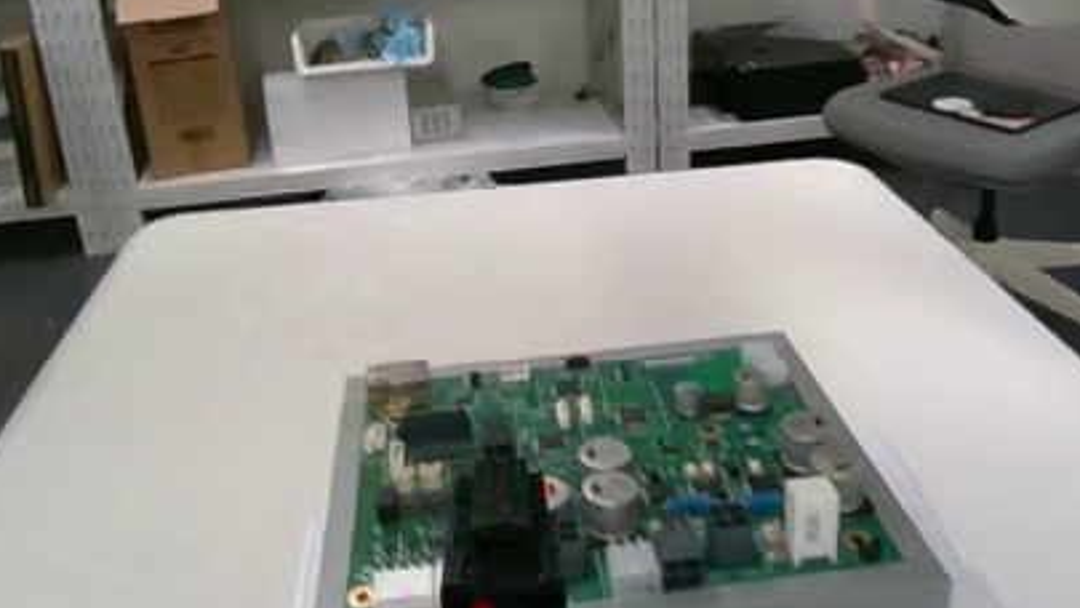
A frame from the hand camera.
the white block component at (812, 518) depth value: 12.8 in
the white block component at (812, 518) span: 1.0 in
required jaw opening for the white block component at (812, 518): 0.6 in
